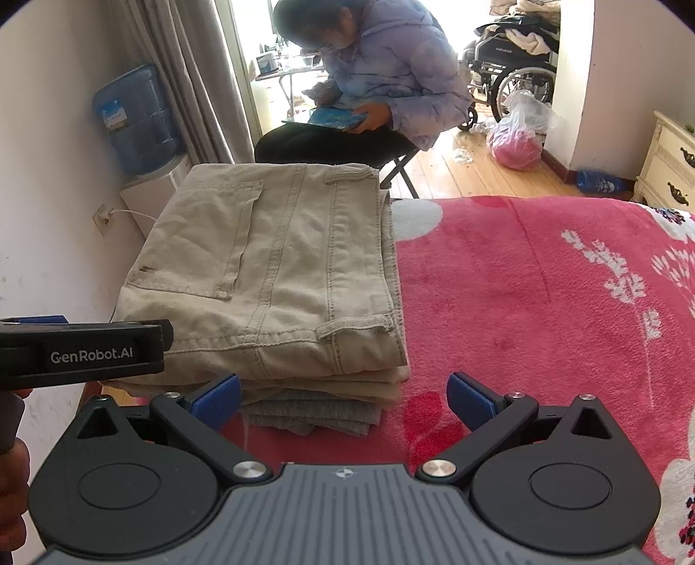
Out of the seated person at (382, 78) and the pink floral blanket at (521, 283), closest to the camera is the pink floral blanket.
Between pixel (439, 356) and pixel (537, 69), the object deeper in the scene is pixel (537, 69).
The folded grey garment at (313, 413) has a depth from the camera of twenty-one centimetres.
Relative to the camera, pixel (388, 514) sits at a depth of four centimetres.
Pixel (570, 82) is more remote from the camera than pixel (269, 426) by seventy-two centimetres.
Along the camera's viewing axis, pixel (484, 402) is nine centimetres out.
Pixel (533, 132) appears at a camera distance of one hundred twenty-one centimetres.
